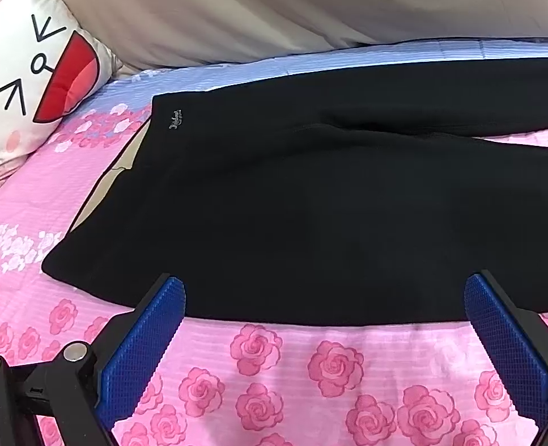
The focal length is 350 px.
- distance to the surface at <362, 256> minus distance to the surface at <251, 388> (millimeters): 42
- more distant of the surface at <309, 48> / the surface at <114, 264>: surface at <309, 48>
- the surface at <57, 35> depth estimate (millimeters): 492
